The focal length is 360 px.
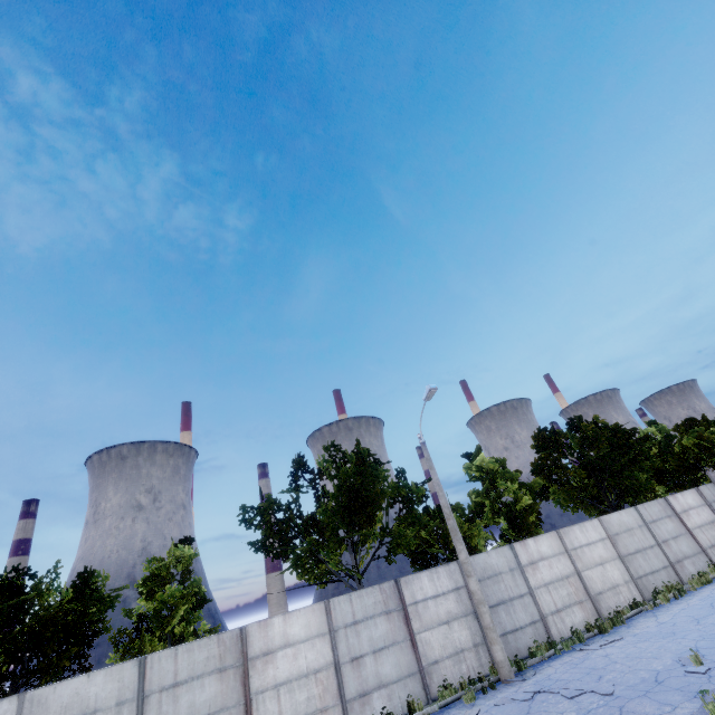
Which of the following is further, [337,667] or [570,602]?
[570,602]

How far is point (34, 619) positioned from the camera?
12234 mm

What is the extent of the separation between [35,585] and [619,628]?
23733mm

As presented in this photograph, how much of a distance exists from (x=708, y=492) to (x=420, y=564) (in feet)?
59.2

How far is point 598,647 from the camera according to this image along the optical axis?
41.8 ft

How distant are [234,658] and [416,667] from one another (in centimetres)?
630

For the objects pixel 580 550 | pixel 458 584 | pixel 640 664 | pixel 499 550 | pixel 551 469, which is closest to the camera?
pixel 640 664

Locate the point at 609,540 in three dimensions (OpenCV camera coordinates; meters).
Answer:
(12.53, 9.09, 17.78)

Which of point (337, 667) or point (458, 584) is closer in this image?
point (337, 667)

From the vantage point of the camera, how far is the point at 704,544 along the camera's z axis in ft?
63.2

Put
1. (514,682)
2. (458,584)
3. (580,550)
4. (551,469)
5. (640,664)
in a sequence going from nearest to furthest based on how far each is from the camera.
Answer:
(640,664) < (514,682) < (458,584) < (580,550) < (551,469)

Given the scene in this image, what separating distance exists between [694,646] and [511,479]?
381 inches

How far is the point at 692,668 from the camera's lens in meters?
9.22

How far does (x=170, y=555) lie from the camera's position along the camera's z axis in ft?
52.6

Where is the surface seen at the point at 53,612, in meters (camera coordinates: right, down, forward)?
(-11.53, 9.67, 13.54)

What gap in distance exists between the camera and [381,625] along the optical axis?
13102 mm

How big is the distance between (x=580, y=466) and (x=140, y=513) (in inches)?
3294

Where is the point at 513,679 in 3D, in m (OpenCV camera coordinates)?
(5.15, 10.64, 11.80)

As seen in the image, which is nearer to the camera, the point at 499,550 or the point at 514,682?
the point at 514,682

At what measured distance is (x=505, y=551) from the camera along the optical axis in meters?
16.0

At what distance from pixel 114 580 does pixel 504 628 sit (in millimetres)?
80289

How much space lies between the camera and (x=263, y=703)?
1107 cm

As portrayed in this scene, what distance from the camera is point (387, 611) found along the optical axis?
13391 millimetres
